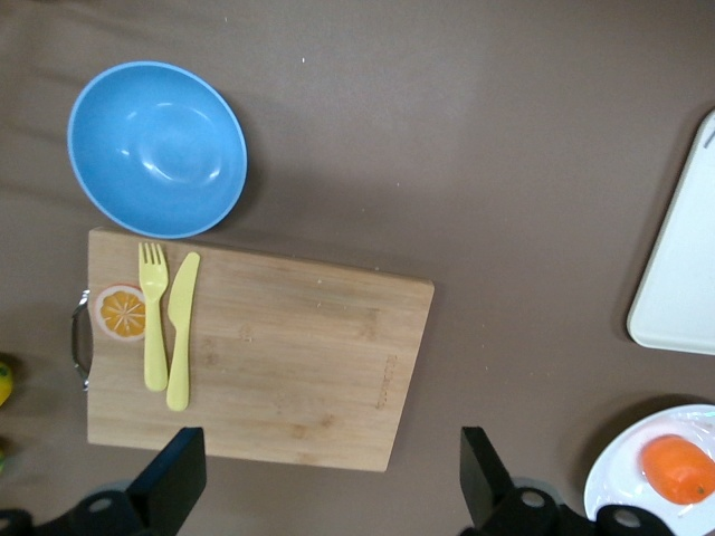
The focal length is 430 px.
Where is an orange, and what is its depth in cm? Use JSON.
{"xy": [120, 313], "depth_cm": 41.1}
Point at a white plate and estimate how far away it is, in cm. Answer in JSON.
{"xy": [617, 480], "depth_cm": 55.3}
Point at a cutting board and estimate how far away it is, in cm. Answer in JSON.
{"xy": [304, 346], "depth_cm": 44.3}
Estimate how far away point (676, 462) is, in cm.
50.9
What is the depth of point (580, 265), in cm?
45.7
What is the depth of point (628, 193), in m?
0.437
